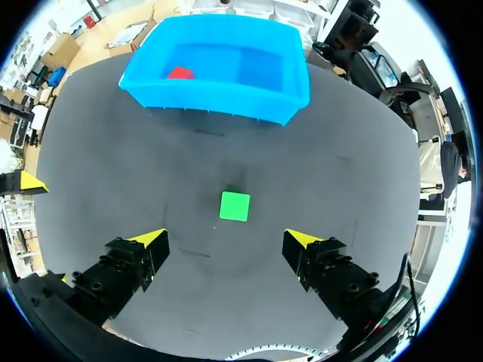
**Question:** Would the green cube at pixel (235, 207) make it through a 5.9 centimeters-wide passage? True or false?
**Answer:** True.

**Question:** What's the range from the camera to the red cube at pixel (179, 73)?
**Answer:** 17.7 centimeters.

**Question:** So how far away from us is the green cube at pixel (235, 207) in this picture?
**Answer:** 16.4 centimeters.

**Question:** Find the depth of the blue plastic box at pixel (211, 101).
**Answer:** 17.7 centimeters.

